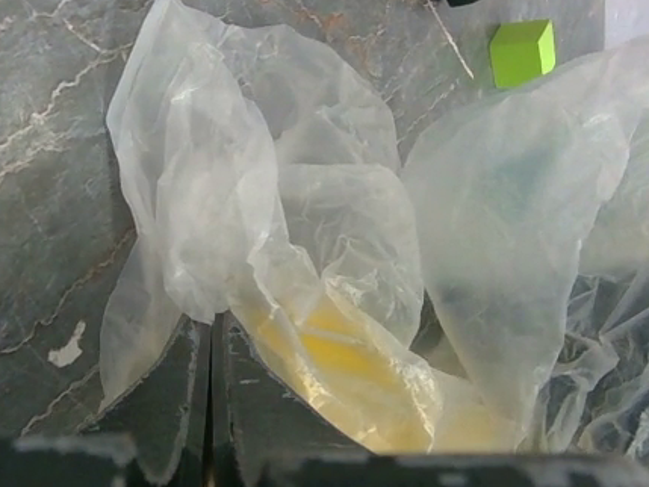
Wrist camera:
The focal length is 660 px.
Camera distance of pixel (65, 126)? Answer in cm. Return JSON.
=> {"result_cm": 12.6}
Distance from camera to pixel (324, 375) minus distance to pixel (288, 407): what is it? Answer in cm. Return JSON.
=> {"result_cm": 7.9}
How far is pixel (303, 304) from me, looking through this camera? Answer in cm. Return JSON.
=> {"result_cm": 16.6}
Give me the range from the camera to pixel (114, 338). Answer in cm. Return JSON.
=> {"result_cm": 14.1}
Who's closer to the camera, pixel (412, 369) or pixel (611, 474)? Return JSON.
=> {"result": "pixel (611, 474)"}
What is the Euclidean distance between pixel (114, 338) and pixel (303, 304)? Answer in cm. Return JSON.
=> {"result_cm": 4.9}
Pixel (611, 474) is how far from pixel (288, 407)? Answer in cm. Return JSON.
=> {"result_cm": 5.8}
